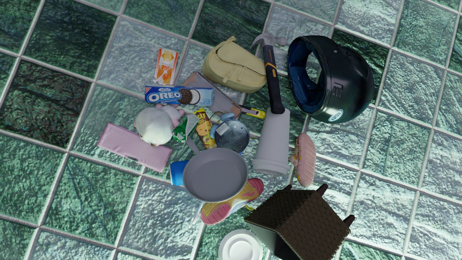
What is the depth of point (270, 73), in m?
1.11
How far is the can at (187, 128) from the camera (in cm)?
108.6
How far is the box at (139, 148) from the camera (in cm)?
110.6
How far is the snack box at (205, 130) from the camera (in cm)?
114.9
